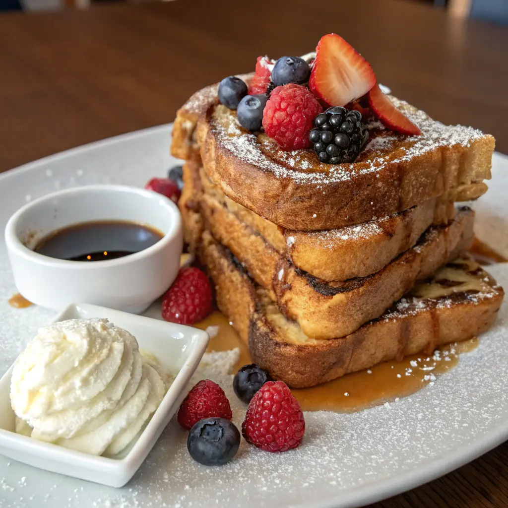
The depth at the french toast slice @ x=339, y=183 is 33 cm.
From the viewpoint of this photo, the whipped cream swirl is 30 cm away.
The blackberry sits 33 cm from the camera.
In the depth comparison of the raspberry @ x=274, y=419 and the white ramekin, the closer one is the raspberry.
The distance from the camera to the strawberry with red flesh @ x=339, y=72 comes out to 35 cm.
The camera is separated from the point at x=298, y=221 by 34 cm.
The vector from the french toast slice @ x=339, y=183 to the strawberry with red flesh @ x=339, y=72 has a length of 4 cm.
